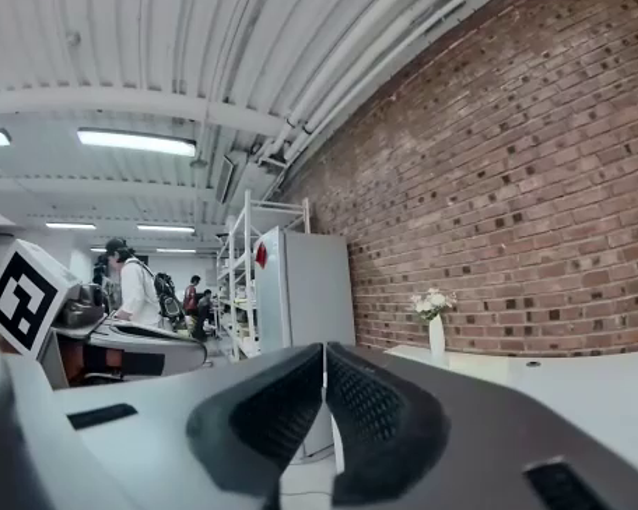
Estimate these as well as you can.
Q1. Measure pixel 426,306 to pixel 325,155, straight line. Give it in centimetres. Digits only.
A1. 159.7

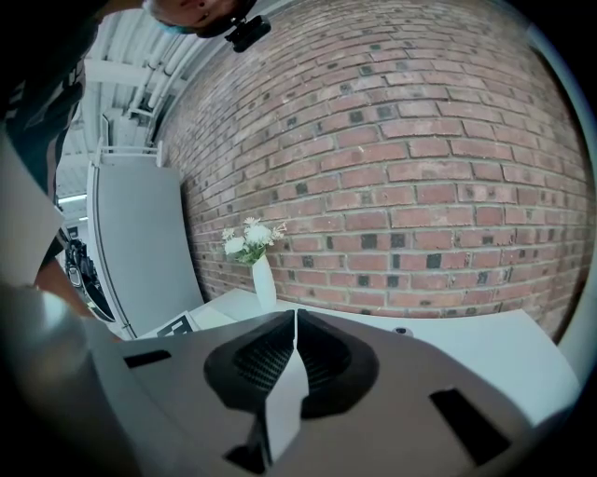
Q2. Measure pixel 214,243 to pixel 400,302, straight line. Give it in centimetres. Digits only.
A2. 85.1

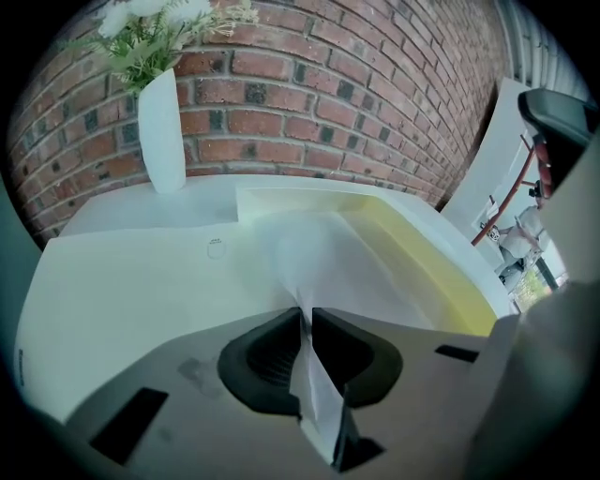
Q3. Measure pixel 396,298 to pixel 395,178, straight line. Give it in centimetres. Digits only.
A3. 53.9

